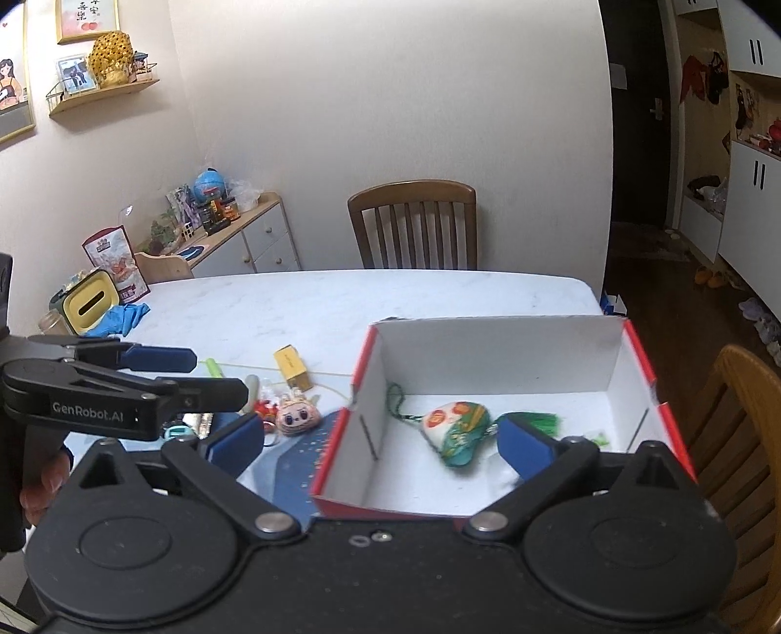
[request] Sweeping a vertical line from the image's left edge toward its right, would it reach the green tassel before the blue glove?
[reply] no
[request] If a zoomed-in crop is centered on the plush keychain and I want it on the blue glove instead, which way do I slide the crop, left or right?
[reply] left
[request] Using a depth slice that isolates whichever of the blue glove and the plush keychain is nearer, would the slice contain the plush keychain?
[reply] yes
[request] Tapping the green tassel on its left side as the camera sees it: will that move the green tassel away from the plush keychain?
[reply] yes
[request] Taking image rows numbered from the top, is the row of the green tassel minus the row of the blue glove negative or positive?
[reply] positive
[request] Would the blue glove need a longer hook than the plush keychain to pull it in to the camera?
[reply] yes
